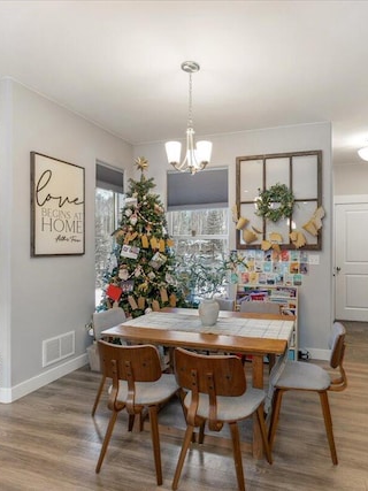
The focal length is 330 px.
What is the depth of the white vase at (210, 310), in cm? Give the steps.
Edges: (209, 298), (209, 326)
True size ≈ 20.9 cm
Apparent size = 326 - 298 = 28 px
Distance from the camera = focal length · true size / apparent size = 330 · 20.9 / 28 = 246.3 cm
